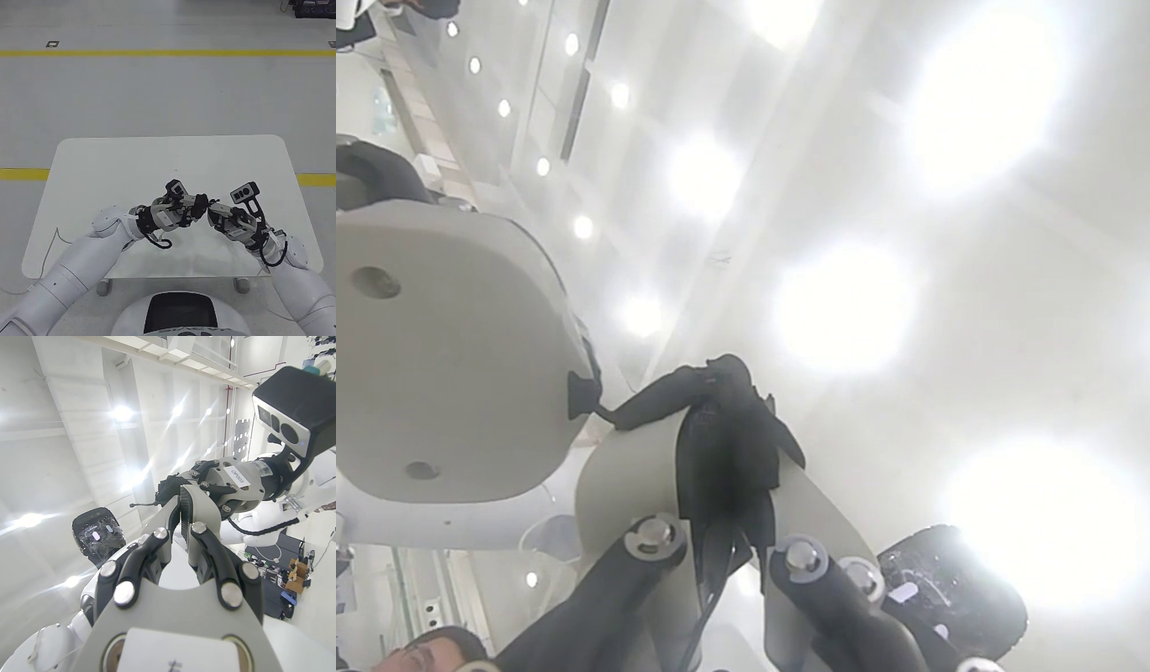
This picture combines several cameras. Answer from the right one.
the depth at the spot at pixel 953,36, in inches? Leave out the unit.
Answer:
176.7
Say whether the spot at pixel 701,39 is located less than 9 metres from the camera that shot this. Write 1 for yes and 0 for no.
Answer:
1
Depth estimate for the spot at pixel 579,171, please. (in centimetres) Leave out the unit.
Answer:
603.6
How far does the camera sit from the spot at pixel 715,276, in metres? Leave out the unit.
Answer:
5.457
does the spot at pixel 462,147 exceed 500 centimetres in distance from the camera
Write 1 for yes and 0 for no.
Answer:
1
